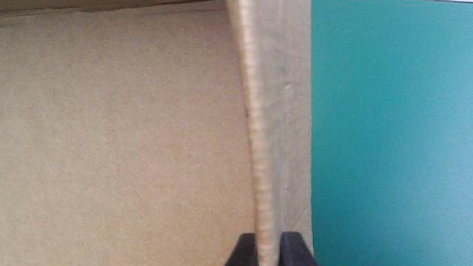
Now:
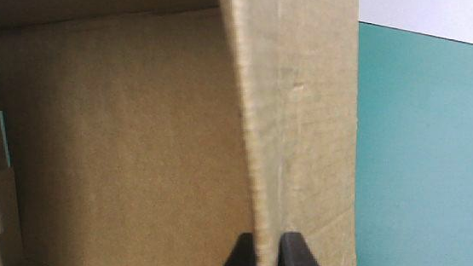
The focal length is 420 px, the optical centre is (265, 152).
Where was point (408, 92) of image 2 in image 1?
[428, 61]
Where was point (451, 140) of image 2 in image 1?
[471, 104]
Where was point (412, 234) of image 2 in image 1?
[431, 199]
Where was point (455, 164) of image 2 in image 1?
out of view
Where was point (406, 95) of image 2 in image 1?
[425, 63]
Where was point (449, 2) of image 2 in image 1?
out of view
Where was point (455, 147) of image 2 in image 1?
out of view
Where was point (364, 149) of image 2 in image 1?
[384, 121]
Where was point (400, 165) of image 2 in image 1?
[420, 134]
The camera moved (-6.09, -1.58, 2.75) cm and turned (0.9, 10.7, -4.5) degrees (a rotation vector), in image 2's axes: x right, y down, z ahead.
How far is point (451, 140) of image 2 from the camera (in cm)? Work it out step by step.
In image 1: (471, 104)
Lens distortion: small
Corrected for the turn = (471, 104) rotated by (-0.9, -10.7, 4.5) degrees = (383, 126)
Shift in x = 383 - 451 = -68 px
Pixels from centre = 383 - 265 = 118 px
Depth = (focal length × move right - pixels from centre × move ahead) / shift = (420 × (-6.09) - 118 × 2.75) / (-68) = (-2557.8 - 324.5) / (-68) = -2882.3 / (-68) = 42.4 cm
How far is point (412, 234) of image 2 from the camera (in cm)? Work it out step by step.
In image 1: (431, 199)
Lens distortion: small
Corrected for the turn = (431, 199) rotated by (-0.9, -10.7, 4.5) degrees = (342, 212)
Shift in x = 342 - 412 = -70 px
Pixels from centre = 342 - 265 = 77 px
Depth = (focal length × move right - pixels from centre × move ahead) / shift = (420 × (-6.09) - 77 × 2.75) / (-70) = (-2557.8 - 211.75) / (-70) = -2769.55 / (-70) = 39.6 cm
